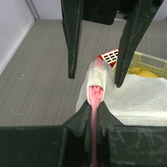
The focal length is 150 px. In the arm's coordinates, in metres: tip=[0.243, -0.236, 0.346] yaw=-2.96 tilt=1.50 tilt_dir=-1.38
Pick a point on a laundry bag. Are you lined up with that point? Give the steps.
Laundry bag: pixel (146, 101)
Spot straight below the gripper: (93, 102)
Error right in the picture ≈ 0.056 m
Error up in the picture ≈ 0.009 m
Picture right, in the arm's axes = (cos(yaw), sin(yaw)) = (cos(-2.96), sin(-2.96)) = (-0.984, -0.181)
Picture up, in the arm's axes = (-sin(yaw), cos(yaw)) = (0.181, -0.984)
Move = error right · picture right + error up · picture up = 0.056 · (-0.984, -0.181) + 0.009 · (0.181, -0.984) = (-0.053, -0.019) m
Target = tip + move = (0.243, -0.236) + (-0.053, -0.019) = (0.190, -0.255) m
Distance to move = √((-0.053)² + (-0.019)²) = 0.056 m
Lined up (within 0.02 m)? 0.056 ≥ 0.02, so no
